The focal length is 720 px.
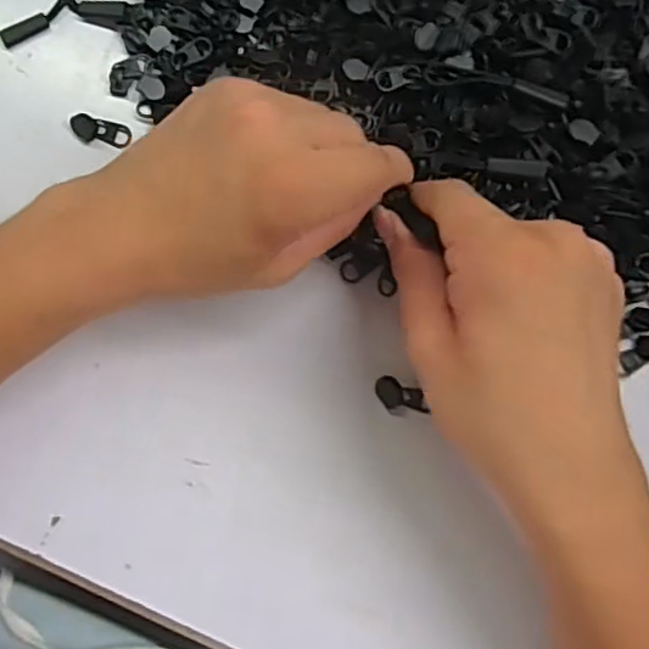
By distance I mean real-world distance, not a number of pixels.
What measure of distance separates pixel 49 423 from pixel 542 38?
278mm

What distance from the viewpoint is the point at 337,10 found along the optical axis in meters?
0.317

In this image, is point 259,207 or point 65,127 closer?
point 259,207

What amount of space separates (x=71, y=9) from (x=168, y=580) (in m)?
0.265

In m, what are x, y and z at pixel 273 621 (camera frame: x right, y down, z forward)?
(-0.024, 0.124, 0.329)

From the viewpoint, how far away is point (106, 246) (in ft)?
0.795

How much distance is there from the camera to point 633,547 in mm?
267

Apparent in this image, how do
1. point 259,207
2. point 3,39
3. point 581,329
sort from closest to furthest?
point 259,207, point 581,329, point 3,39

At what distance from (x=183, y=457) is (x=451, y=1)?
23.6 centimetres

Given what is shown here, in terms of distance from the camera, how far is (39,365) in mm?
314

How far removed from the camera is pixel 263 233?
234 mm

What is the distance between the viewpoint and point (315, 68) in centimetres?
31.7

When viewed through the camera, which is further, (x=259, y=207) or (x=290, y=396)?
(x=290, y=396)

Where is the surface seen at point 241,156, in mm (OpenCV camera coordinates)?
(-26, -53, 222)

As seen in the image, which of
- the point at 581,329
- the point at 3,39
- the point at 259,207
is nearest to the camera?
the point at 259,207

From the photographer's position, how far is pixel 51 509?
12.48 inches

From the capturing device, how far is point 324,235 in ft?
0.861

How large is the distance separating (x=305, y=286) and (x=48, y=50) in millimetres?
168

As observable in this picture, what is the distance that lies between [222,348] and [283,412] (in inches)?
1.53

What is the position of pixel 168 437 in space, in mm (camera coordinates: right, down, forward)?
(-71, 50, 325)

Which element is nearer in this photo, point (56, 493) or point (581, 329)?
point (581, 329)

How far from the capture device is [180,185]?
0.232 metres
